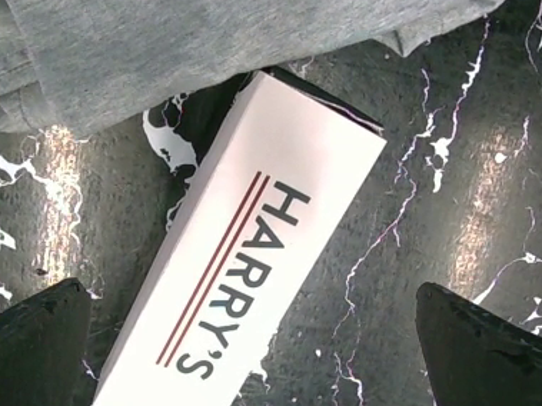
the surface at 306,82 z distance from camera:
23.8 cm
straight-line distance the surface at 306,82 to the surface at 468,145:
8.9 cm
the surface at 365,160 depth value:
22.7 cm
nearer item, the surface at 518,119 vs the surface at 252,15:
the surface at 252,15
